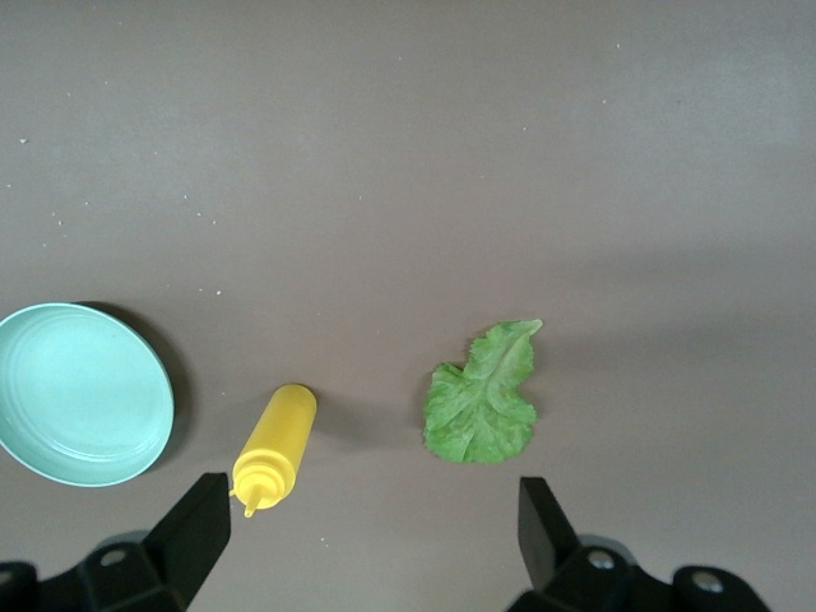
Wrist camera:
Would the left-right distance between the lettuce leaf at (x=480, y=421) and the yellow squeeze bottle at (x=264, y=471) start shrinking if the lettuce leaf at (x=480, y=421) rolled toward the left of the picture?

Yes

After a horizontal flip of the picture, which one should I tell a viewer is the rightmost, the lettuce leaf at (x=480, y=421) or the yellow squeeze bottle at (x=264, y=471)?

The yellow squeeze bottle

